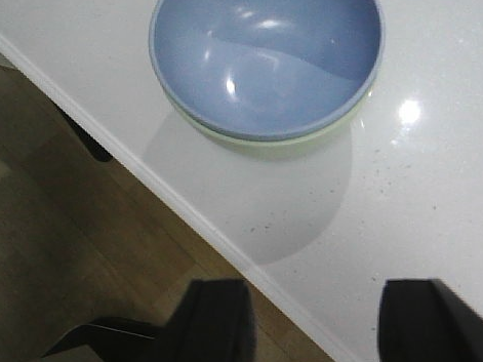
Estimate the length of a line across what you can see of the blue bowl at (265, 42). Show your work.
Physical size ≈ 13.0 cm
Edge pixels: (150, 44), (380, 44)
Size in pixels = 380 - 150 = 230 px
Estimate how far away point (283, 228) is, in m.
0.315
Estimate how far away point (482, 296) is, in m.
0.296
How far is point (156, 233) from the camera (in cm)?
118.3
